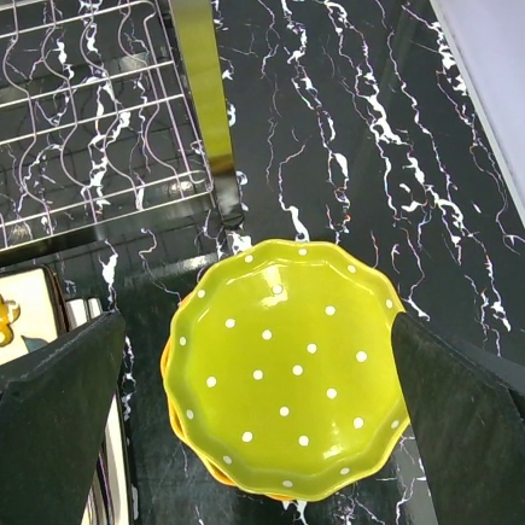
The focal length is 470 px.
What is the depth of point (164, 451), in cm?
38.0
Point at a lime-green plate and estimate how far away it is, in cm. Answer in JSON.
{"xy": [283, 385], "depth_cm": 36.8}
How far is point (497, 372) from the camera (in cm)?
9.3
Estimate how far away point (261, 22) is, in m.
0.521
